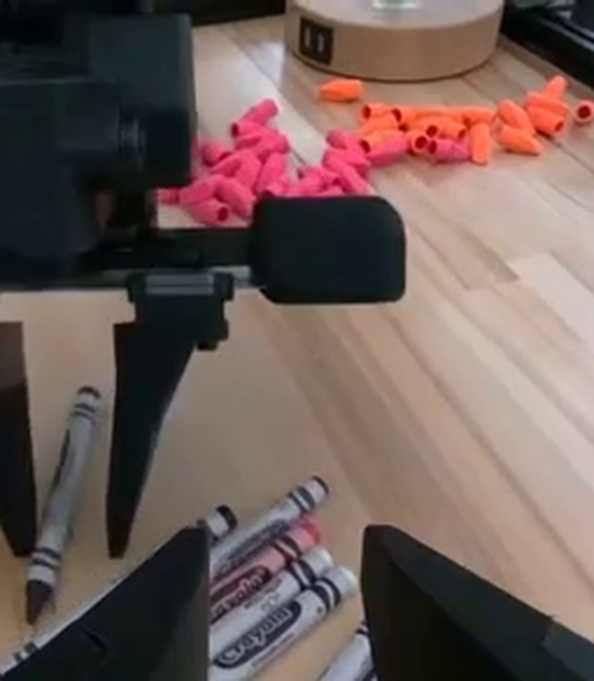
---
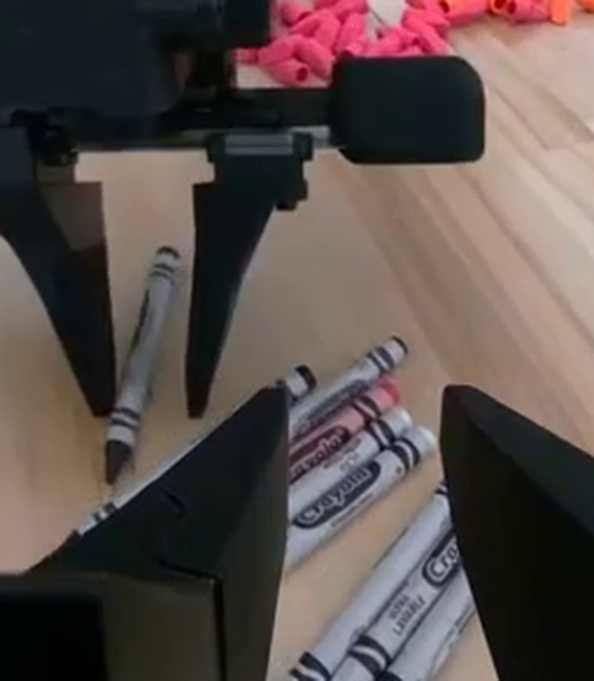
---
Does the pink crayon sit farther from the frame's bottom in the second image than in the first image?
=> yes
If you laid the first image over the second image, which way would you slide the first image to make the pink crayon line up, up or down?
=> up
